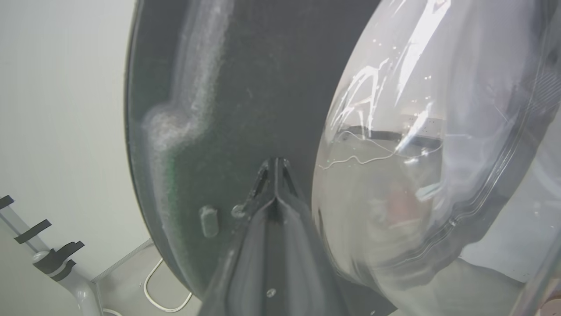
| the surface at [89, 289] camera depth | 64.8 cm. |
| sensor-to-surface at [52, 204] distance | 56.5 cm. |
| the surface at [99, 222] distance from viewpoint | 65.6 cm. |
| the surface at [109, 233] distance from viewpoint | 68.8 cm. |
